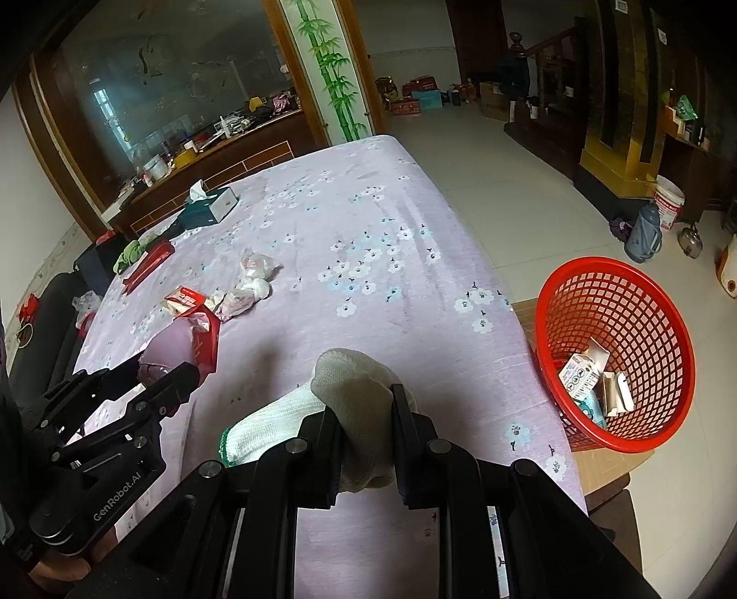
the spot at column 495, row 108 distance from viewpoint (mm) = 2416
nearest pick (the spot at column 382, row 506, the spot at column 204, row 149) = spot at column 382, row 506
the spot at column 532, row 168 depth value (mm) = 1734
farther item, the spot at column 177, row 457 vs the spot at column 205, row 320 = spot at column 177, row 457
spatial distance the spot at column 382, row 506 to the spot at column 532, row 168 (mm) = 2446
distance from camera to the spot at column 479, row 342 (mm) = 238
